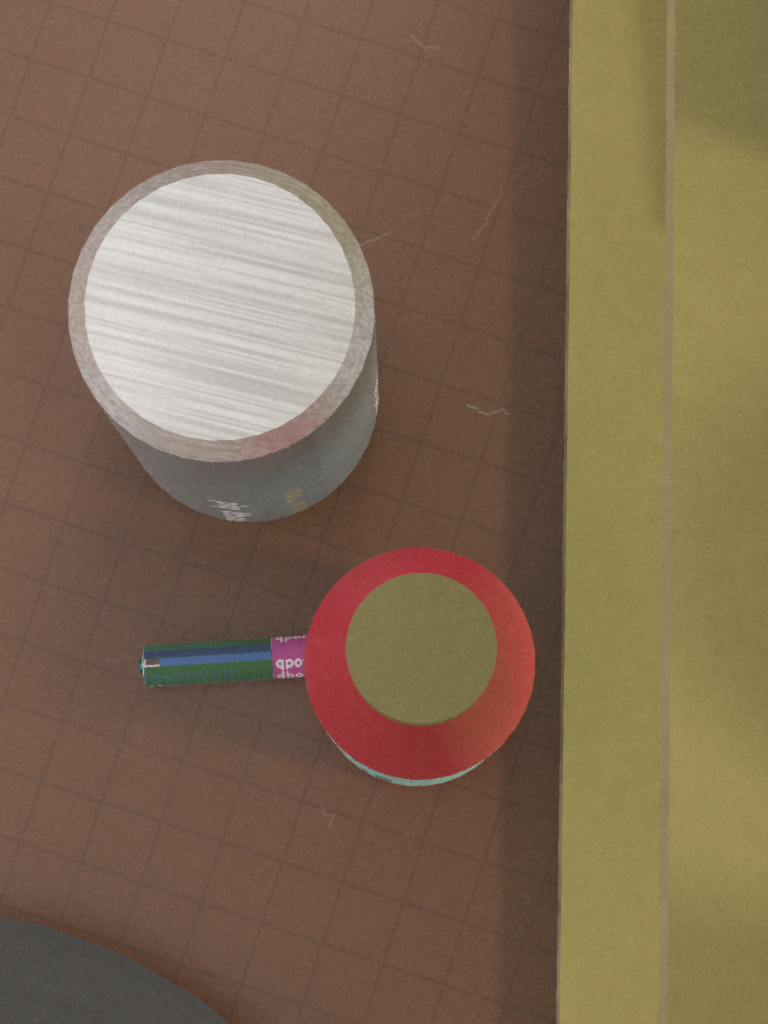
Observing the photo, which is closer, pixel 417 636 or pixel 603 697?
pixel 417 636

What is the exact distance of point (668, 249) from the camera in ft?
1.388

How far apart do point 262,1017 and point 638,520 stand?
157 millimetres

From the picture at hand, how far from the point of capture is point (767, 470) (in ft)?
1.348

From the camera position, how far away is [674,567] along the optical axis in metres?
0.409

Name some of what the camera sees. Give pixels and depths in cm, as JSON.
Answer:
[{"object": "battery", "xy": [223, 661], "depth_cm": 67.7}, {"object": "bottle", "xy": [419, 665], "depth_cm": 53.2}]

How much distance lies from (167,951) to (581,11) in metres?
0.263

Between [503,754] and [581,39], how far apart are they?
18.5 centimetres

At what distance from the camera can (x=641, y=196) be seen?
687 mm

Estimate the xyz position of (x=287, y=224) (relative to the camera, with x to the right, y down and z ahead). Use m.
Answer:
(-0.021, -0.062, 0.576)

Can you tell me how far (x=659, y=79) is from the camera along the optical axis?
2.265 ft

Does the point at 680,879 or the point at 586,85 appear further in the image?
the point at 586,85

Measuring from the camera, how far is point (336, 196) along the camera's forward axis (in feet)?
2.301

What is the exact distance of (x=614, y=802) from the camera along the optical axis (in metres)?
0.669

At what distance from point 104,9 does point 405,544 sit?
16.2 centimetres

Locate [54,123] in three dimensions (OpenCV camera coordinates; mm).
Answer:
(-86, -102, 704)

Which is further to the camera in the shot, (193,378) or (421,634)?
(193,378)

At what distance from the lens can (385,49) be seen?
2.316ft
